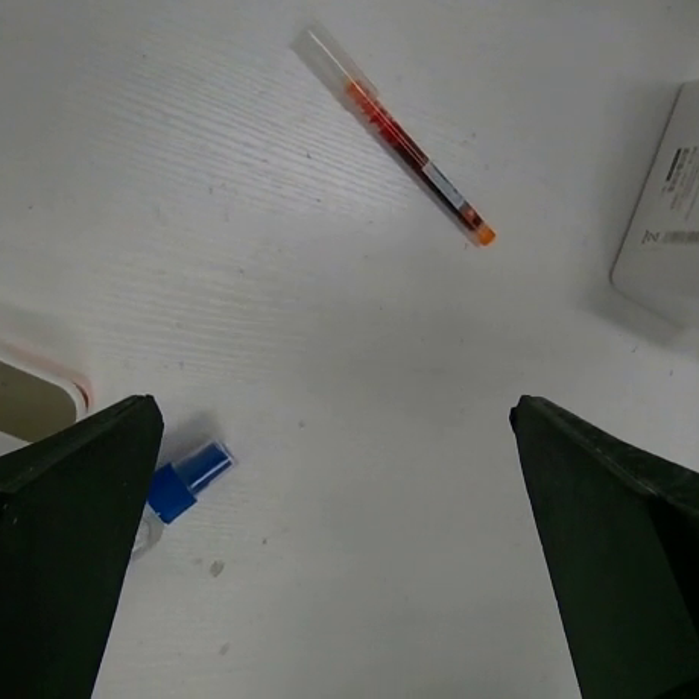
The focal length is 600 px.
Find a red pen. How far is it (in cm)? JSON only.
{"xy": [316, 46], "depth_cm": 27.5}
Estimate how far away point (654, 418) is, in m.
0.412
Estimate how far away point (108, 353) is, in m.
0.259
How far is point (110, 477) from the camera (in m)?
0.120
